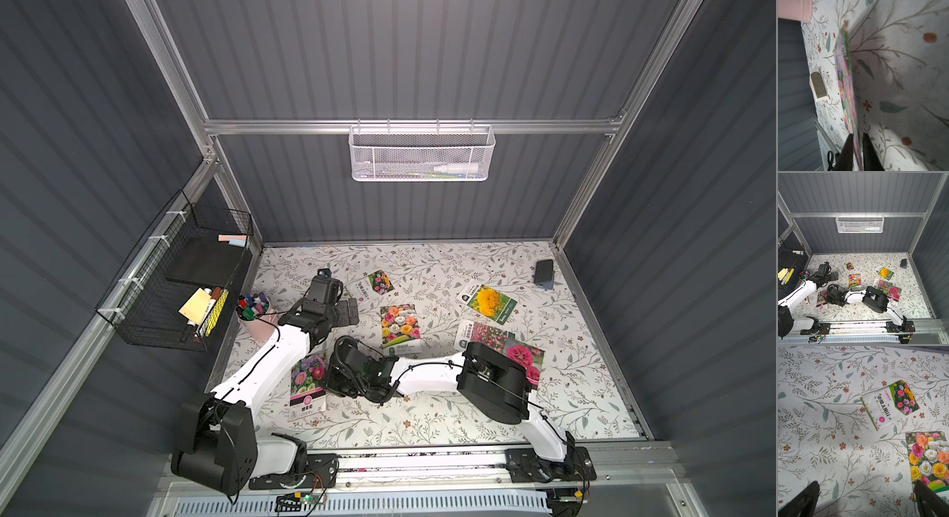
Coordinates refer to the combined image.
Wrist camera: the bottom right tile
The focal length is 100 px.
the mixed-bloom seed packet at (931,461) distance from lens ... 24.6cm.
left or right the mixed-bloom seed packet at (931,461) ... Right.
